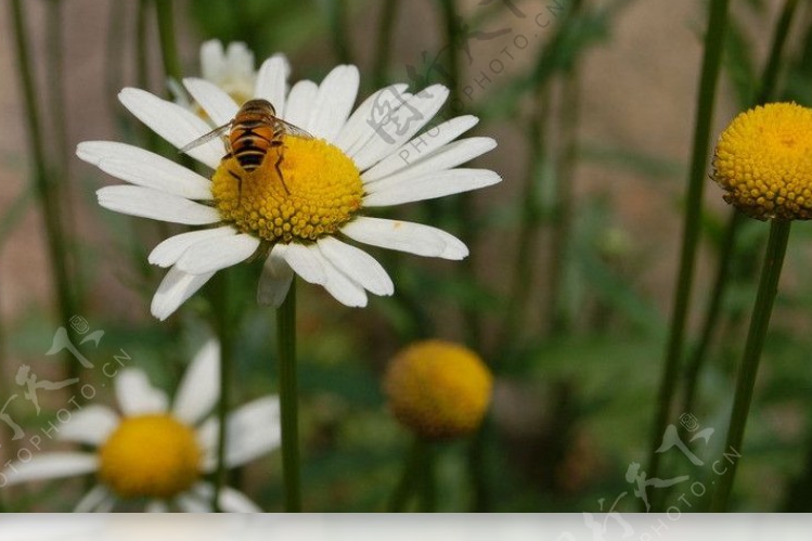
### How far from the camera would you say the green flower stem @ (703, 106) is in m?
0.227 meters

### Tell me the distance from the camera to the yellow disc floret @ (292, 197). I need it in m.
0.204 meters

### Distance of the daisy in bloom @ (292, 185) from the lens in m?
0.204 meters

